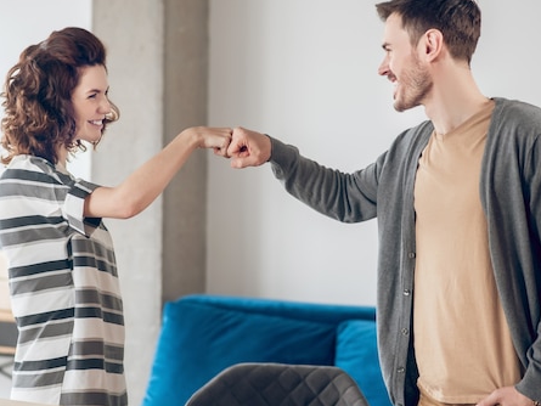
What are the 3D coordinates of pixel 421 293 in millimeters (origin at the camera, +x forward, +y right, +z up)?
(2225, 352, -212)

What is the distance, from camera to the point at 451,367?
215cm

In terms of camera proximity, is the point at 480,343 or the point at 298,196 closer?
the point at 480,343

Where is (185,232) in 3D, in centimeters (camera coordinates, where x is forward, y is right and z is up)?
(418, -38, -13)

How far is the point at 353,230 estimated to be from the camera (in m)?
4.07

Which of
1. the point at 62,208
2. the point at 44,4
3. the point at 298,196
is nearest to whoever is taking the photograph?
the point at 62,208

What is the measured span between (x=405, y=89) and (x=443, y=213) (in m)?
0.32

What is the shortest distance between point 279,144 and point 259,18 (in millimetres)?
1782

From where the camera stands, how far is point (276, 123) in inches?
165

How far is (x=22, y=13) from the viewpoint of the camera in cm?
470

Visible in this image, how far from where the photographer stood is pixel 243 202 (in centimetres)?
428

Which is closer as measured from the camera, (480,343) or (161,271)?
(480,343)

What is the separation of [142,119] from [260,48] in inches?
25.6

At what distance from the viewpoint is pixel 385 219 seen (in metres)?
2.35

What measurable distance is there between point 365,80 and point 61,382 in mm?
2326

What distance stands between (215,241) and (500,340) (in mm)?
2356

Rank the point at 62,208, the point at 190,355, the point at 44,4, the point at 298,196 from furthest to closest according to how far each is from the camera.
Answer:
the point at 44,4, the point at 190,355, the point at 298,196, the point at 62,208

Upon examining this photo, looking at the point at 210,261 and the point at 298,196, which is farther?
the point at 210,261

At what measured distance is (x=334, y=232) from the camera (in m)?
4.10

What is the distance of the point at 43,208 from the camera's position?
84.1 inches

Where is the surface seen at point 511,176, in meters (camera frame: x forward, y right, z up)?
(2.06, 0.52, 0.06)

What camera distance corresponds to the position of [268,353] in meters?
3.69

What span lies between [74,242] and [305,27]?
2279 mm
